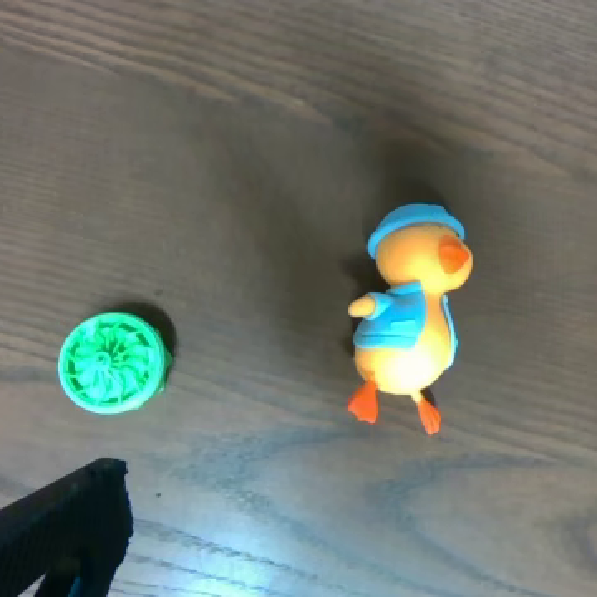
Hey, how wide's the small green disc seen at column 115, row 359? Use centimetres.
About 5.3 centimetres, judging by the image.
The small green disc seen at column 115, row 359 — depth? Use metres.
I'd say 0.276 metres.
